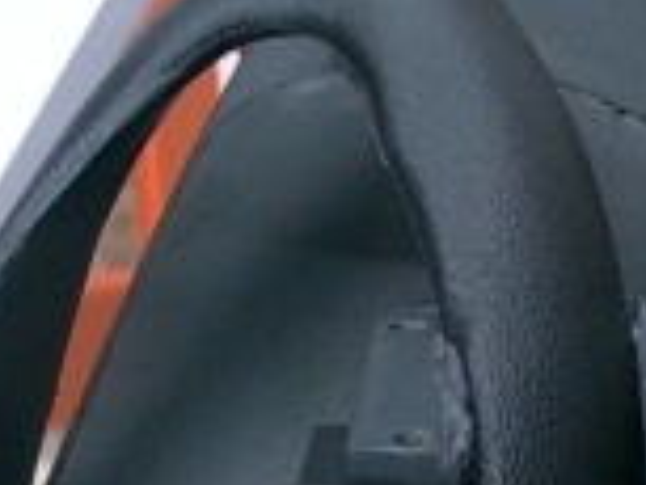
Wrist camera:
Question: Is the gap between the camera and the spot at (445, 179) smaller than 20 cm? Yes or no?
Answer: Yes

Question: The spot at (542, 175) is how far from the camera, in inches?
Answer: Somewhere near 3.6 in.

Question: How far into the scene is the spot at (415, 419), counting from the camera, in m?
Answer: 0.077 m or so.

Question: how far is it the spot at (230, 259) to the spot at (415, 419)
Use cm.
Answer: Looks like 10.5 cm.

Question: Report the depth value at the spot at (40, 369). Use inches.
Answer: 6.9 in from the camera.

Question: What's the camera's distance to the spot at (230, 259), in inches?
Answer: It's roughly 7.0 in from the lens.

